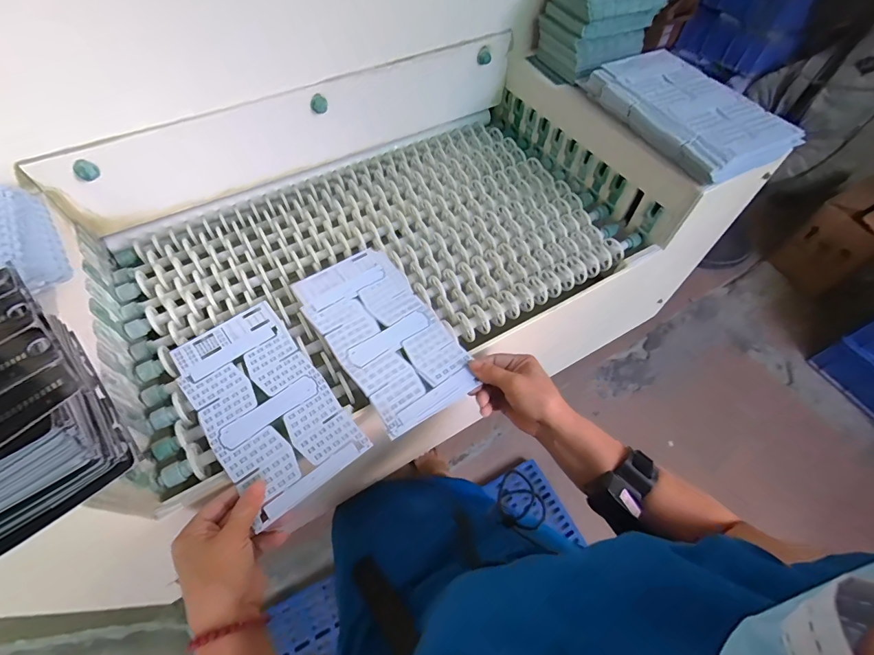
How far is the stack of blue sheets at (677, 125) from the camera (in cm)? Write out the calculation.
Opposite edges: (601, 66), (770, 163)
True span ≈ 27.5 cm
Span in pixels = √((770 − 601)² + (163 − 66)²) = 195 px
Focal length ≈ 400 px
Distance from the camera = focal length × true span ÷ span in pixels = 400 × 27.5 ÷ 195 = 56.4 cm
